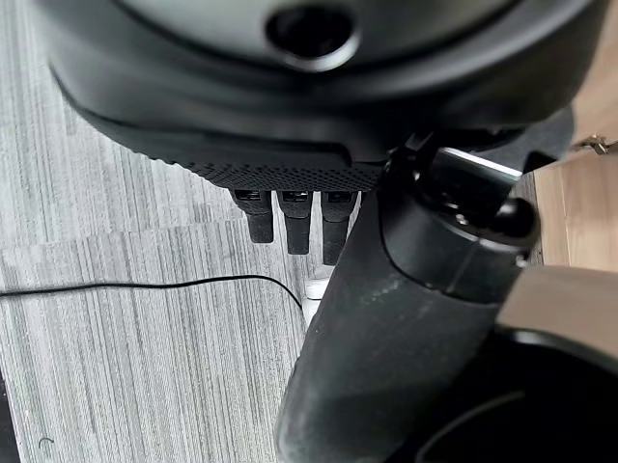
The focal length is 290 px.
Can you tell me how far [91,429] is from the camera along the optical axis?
64.5cm

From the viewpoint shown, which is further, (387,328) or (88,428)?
(88,428)

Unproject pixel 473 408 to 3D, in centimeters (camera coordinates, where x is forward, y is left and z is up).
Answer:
(7.9, -4.1, -4.5)

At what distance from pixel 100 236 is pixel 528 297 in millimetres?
789

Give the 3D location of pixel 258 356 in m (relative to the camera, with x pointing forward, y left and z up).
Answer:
(0.645, 0.142, -0.250)

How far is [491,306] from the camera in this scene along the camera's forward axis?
65 mm

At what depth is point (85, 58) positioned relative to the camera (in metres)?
0.05

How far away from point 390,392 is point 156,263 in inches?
26.81

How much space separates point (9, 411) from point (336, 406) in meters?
0.97

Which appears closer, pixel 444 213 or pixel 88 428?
pixel 444 213

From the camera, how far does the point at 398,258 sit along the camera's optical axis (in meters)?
0.07

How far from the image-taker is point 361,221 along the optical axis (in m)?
0.08

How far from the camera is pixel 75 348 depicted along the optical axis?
650mm

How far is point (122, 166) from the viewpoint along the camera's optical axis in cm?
64.8

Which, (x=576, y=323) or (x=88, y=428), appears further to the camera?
(x=88, y=428)

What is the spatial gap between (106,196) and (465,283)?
78.4cm

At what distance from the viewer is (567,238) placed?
50.8 centimetres
